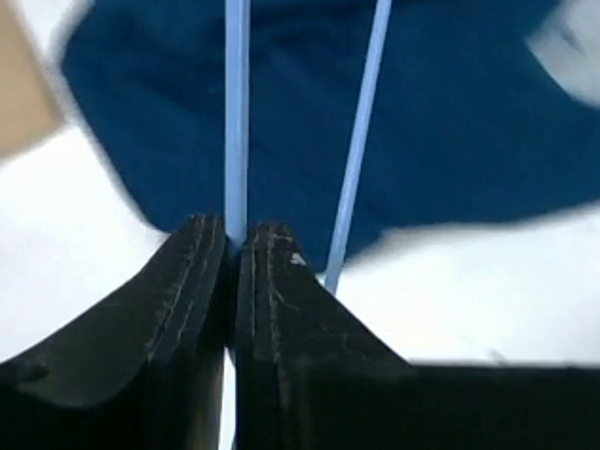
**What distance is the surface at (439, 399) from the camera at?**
The camera is 36 mm from the surface at (439, 399).

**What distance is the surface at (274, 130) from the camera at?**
The camera is 297 mm from the surface at (274, 130).

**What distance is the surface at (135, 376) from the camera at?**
The camera is 70 mm from the surface at (135, 376).

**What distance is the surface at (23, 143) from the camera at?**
The camera is 361 mm from the surface at (23, 143).

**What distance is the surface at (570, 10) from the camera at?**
The camera is 307 mm from the surface at (570, 10).

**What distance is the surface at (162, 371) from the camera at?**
The camera is 77 mm from the surface at (162, 371).

